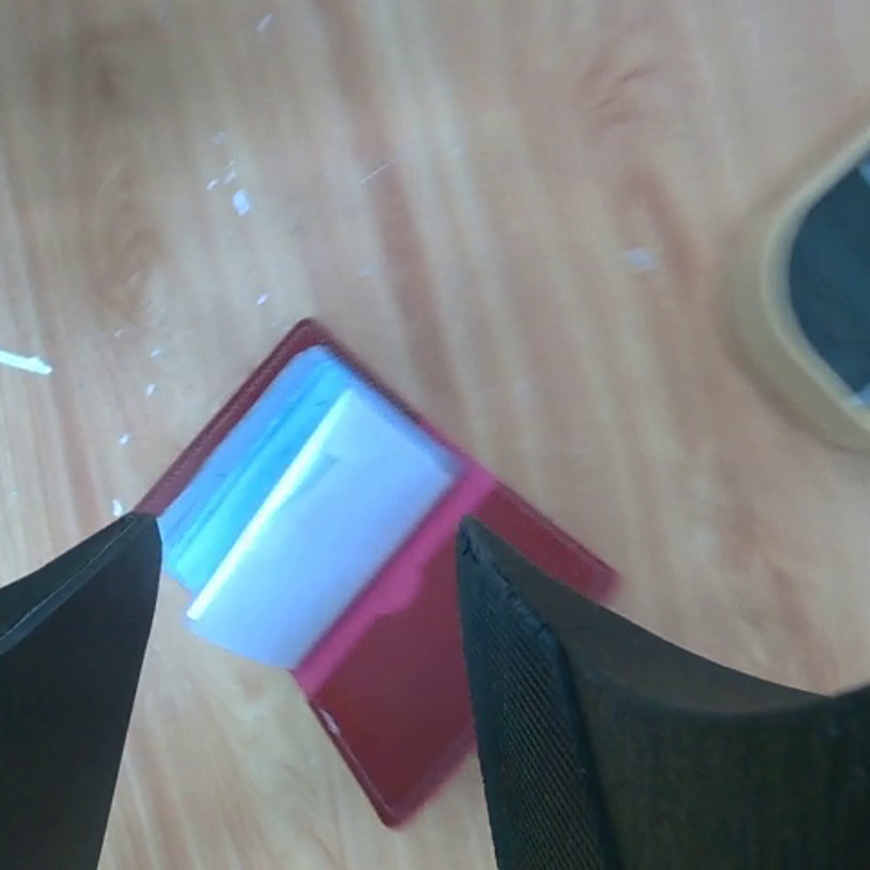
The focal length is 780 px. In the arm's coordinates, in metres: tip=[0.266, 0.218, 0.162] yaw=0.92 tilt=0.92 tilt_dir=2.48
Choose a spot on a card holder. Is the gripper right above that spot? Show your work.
Card holder: pixel (367, 644)
Spot straight below the gripper: (311, 507)
Error right in the image ≈ 0.019 m
Error up in the image ≈ -0.048 m
Image right, in the arm's axes = (cos(yaw), sin(yaw)) = (cos(0.92), sin(0.92)) = (0.606, 0.796)
Image up, in the arm's axes = (-sin(yaw), cos(yaw)) = (-0.796, 0.606)
Move = error right · image right + error up · image up = 0.019 · (0.606, 0.796) + (-0.048) · (-0.796, 0.606) = (0.050, -0.014) m
Goal = tip + move = (0.266, 0.218) + (0.050, -0.014) = (0.316, 0.204) m
Distance to move = √(0.050² + (-0.014)²) = 0.052 m
Lined up (within 0.02 m)? 0.052 ≥ 0.02, so no
